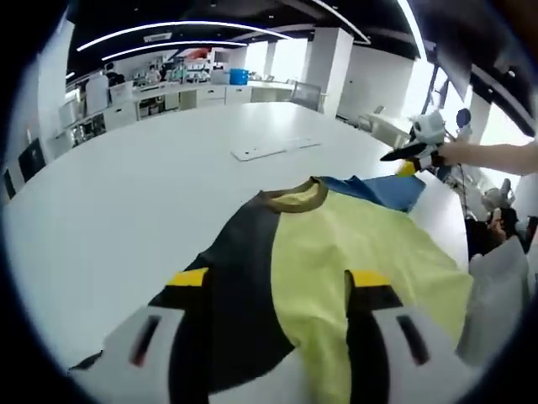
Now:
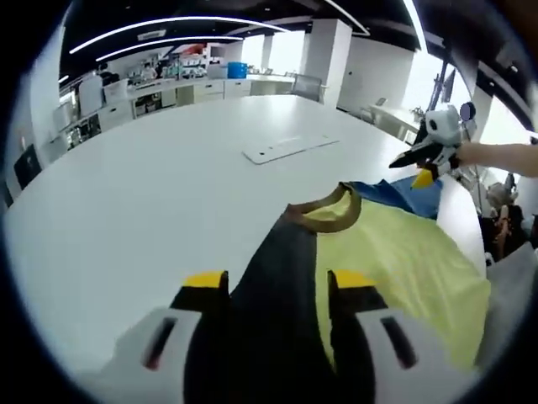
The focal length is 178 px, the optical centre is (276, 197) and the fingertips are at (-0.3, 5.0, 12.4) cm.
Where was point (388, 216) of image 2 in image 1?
[354, 206]
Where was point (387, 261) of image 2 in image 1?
[345, 244]
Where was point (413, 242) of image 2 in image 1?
[377, 230]
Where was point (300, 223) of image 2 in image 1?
[267, 205]
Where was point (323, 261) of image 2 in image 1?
[282, 234]
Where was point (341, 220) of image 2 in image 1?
[305, 204]
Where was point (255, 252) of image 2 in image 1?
[225, 225]
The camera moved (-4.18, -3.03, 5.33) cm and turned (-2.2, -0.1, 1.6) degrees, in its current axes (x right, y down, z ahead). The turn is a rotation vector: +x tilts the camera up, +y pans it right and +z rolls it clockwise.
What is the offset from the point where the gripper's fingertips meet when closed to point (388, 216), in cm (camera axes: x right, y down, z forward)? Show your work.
Match in image 1: (354, 206)
Lens distortion: too large to triangulate
Depth ≈ 25.0 cm
Right of the camera ≈ 18.4 cm
Down from the camera ≈ 3.2 cm
Offset = (right, down, depth) − fingertips = (18.4, 3.2, 25.0) − (-0.3, 5.0, 12.4) = (18.7, -1.8, 12.6) cm
Would the fingertips close on that exact spot? no
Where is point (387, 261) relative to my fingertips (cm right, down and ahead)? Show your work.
Match in image 1: (345, 244)
Lens distortion: too large to triangulate
Depth ≈ 18.4 cm
Right of the camera ≈ 14.0 cm
Down from the camera ≈ 8.1 cm
Offset = (right, down, depth) − fingertips = (14.0, 8.1, 18.4) − (-0.3, 5.0, 12.4) = (14.3, 3.1, 6.0) cm
Would the fingertips close on that exact spot? no
